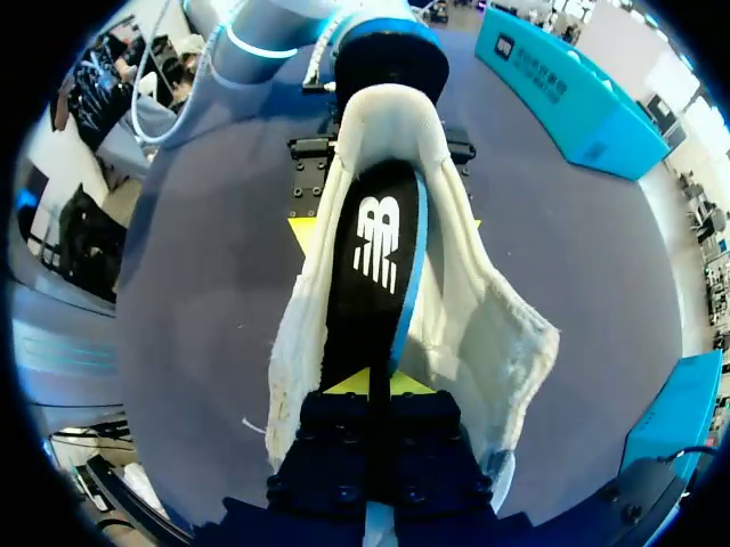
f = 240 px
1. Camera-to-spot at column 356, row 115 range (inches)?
3.0
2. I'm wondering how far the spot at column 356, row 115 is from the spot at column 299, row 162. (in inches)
3.2
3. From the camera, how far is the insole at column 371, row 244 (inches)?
4.3
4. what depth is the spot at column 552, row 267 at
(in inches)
7.6
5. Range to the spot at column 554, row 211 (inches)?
8.3
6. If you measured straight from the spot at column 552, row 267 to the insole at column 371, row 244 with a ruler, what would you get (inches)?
7.5
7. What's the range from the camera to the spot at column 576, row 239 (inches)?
8.0
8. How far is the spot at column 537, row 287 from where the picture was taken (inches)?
7.3
